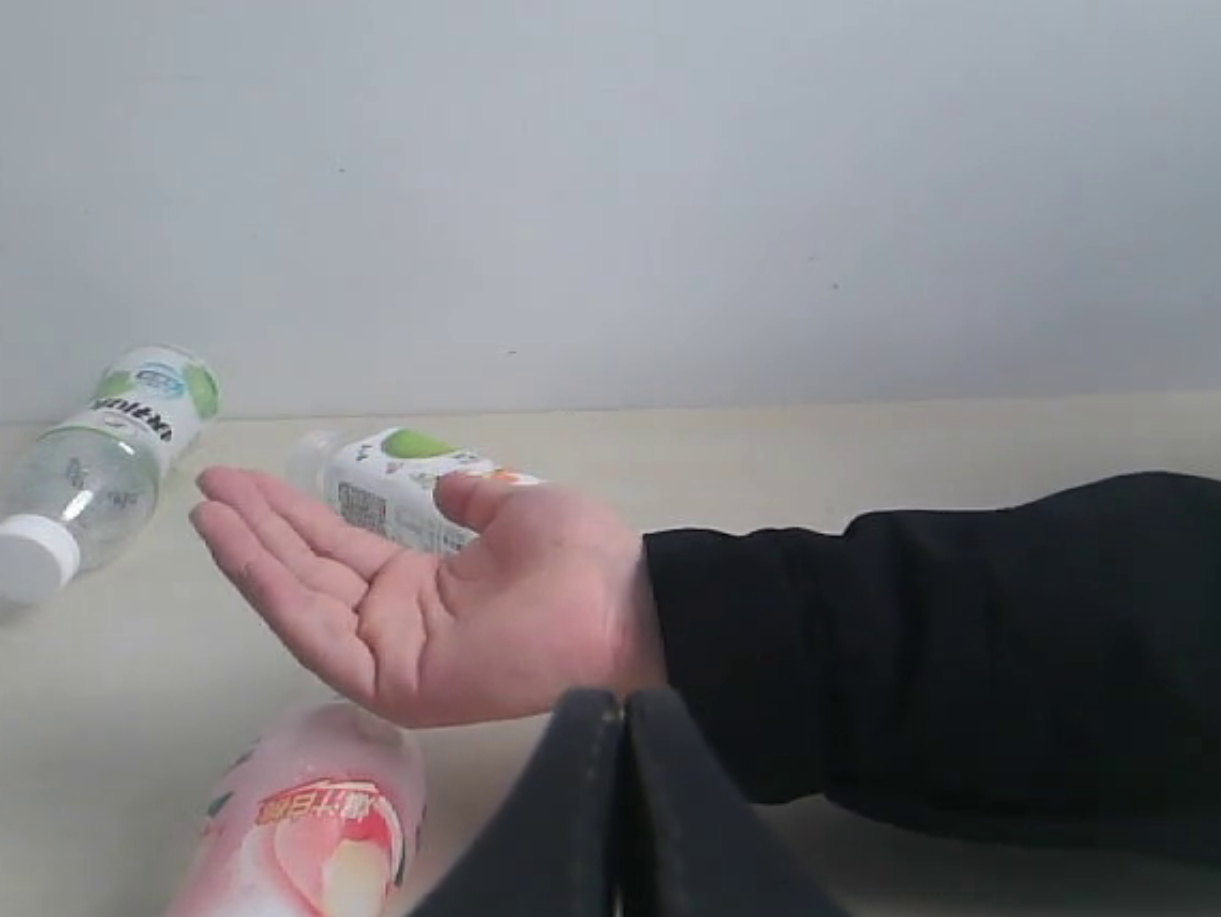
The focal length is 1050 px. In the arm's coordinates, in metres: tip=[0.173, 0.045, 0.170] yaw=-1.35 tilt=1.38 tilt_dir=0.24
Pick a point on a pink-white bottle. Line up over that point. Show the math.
Pink-white bottle: pixel (285, 858)
Spot straight below the gripper: below the picture
Gap right in the picture ≈ -0.103 m
Gap up in the picture ≈ 0.114 m
Picture right, in the arm's axes = (cos(yaw), sin(yaw)) = (cos(-1.35), sin(-1.35)) = (0.219, -0.976)
Picture up, in the arm's axes = (-sin(yaw), cos(yaw)) = (0.976, 0.219)
Move = gap right × picture right + gap up × picture up = -0.103 × (0.219, -0.976) + 0.114 × (0.976, 0.219) = (0.089, 0.125) m
New position = tip + move = (0.173, 0.045) + (0.089, 0.125) = (0.262, 0.170) m
Distance to move = √(0.089² + 0.125²) = 0.153 m
Lined up before moving (within 0.02 m)? 0.153 ≥ 0.02, so no
